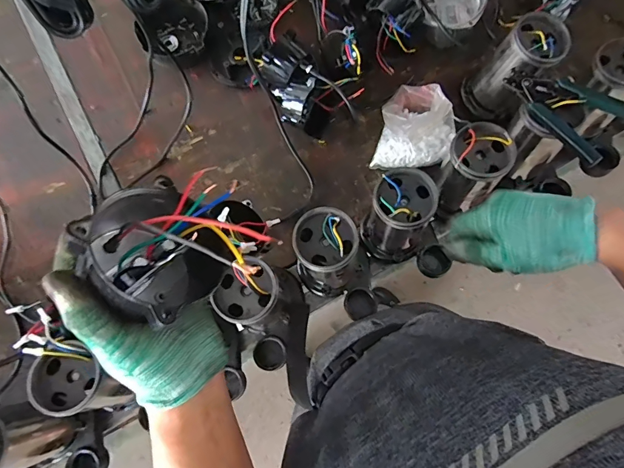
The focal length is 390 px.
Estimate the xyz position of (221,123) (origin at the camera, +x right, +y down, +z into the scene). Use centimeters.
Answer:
(-17.8, -21.9, 77.7)

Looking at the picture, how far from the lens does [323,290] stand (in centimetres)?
66.2

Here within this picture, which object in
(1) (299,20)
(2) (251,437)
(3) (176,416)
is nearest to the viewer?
(3) (176,416)

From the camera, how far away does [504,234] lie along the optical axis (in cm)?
35.6

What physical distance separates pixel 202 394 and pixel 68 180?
0.644 metres

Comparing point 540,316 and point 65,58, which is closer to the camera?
point 65,58

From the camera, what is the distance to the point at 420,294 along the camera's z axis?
1.511 meters

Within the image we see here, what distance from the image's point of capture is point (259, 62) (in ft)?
2.371

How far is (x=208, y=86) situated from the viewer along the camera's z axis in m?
0.789

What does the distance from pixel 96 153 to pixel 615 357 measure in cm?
172.2

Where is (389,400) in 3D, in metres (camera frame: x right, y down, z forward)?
(0.064, 0.138, 0.321)

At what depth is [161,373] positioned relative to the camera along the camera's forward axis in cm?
28.0

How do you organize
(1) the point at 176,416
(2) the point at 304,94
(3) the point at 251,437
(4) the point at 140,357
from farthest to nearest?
(3) the point at 251,437 → (2) the point at 304,94 → (1) the point at 176,416 → (4) the point at 140,357

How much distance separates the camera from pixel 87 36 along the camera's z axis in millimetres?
820

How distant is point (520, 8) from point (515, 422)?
875mm

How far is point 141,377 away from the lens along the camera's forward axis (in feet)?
0.900

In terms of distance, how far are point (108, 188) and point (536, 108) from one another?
0.742m

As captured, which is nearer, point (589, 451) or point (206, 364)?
point (589, 451)

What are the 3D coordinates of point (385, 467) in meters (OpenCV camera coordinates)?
(0.050, 0.157, 0.260)

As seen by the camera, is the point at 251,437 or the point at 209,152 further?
the point at 251,437

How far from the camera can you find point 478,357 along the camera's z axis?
1.014 ft

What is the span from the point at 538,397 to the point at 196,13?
887 mm

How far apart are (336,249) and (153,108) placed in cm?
51.2
